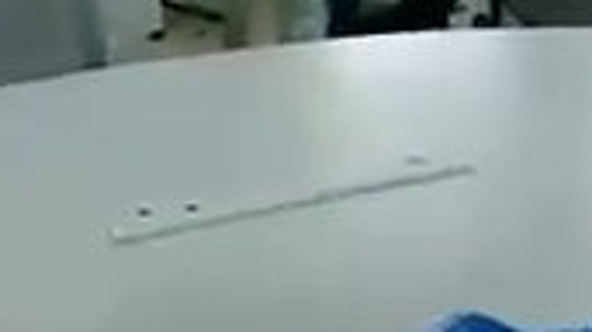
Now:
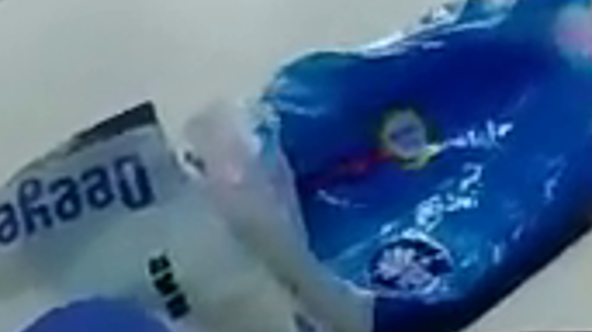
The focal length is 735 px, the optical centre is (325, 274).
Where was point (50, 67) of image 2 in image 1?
[290, 289]
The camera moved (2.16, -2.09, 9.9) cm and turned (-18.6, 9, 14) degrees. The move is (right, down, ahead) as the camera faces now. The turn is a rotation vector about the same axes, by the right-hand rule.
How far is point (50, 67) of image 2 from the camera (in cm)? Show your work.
Same point in image 1: (290, 289)
Lens distortion: too large to triangulate
Depth by eye: about 29.1 cm
